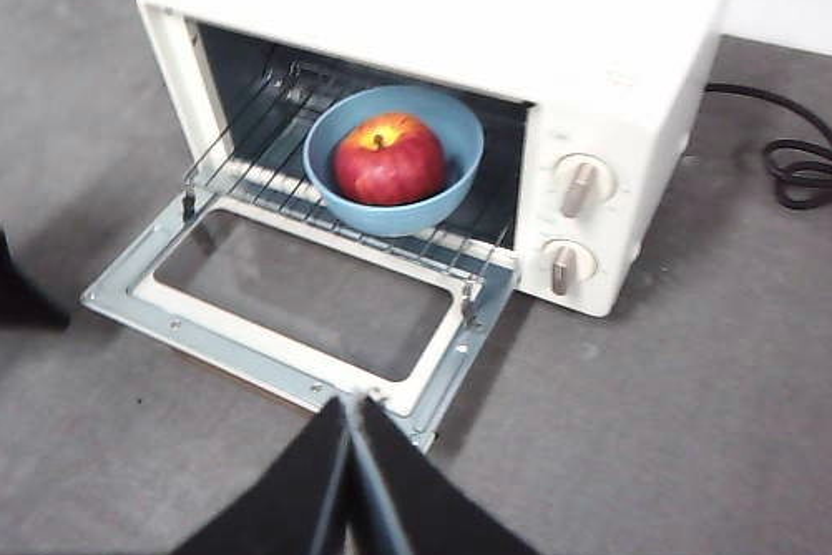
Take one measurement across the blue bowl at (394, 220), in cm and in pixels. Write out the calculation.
Physical span ≈ 11.7 cm
Opposite edges: (317, 119), (466, 193)
Apparent span = √((466 - 317)² + (193 - 119)²) = 166 px
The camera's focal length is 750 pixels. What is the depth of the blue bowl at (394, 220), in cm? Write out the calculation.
Distance from the camera = focal length · physical span / apparent span = 750 · 11.7 / 166 = 52.9 cm
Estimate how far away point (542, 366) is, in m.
0.54
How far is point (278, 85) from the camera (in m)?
0.64
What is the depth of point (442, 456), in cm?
50.8
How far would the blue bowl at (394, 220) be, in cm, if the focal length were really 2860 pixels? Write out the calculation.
Distance from the camera = focal length · physical span / apparent span = 2860 · 11.7 / 166 = 201.6 cm
